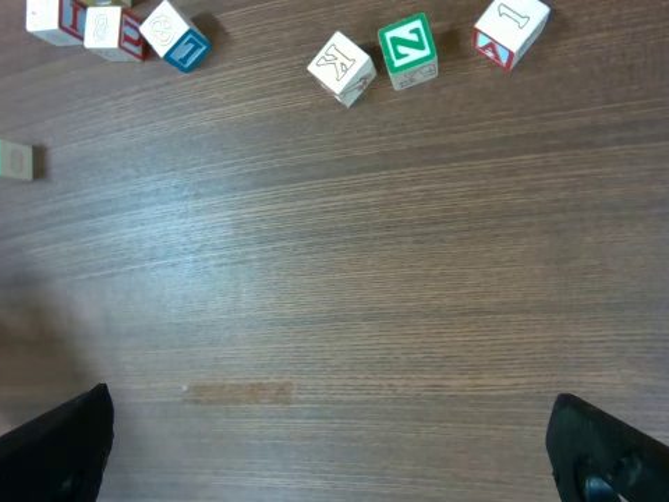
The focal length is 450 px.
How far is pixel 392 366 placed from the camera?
30.5 centimetres

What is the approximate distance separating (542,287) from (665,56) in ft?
0.500

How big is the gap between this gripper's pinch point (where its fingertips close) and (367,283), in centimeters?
21.5

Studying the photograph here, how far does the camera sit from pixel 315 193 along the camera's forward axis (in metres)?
0.316

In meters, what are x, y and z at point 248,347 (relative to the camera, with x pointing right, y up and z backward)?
(-0.063, -0.071, -0.330)

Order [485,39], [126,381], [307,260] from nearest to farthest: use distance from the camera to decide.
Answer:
1. [485,39]
2. [307,260]
3. [126,381]

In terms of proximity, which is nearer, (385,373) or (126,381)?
(385,373)

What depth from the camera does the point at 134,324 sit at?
353 millimetres

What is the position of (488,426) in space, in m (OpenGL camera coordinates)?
(0.099, -0.112, -0.290)

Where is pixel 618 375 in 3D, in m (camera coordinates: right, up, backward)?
(0.171, -0.075, -0.272)

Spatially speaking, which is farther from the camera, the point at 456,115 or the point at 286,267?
the point at 286,267

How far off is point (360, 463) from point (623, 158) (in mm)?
258

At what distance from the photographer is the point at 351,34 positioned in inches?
12.16

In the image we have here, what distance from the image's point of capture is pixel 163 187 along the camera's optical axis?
13.59 inches

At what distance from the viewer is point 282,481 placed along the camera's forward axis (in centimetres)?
32.5

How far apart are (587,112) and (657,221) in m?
0.076

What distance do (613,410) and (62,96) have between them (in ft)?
1.520

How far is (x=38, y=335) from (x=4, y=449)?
37.3 centimetres

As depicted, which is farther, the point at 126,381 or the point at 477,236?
the point at 126,381

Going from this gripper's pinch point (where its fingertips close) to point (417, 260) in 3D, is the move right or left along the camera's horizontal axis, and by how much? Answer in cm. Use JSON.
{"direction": "right", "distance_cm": 5.6}

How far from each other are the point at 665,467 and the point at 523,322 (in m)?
0.232

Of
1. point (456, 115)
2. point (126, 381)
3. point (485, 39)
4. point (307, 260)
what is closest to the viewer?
point (485, 39)

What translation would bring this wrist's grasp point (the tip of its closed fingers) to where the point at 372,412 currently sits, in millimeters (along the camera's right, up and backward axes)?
(27, -75, -213)

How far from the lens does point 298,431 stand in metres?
0.321

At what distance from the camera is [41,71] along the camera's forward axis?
1.225 feet

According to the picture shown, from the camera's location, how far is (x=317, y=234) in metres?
0.316

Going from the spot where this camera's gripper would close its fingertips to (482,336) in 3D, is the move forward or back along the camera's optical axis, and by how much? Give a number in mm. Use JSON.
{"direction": "forward", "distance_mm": 196}
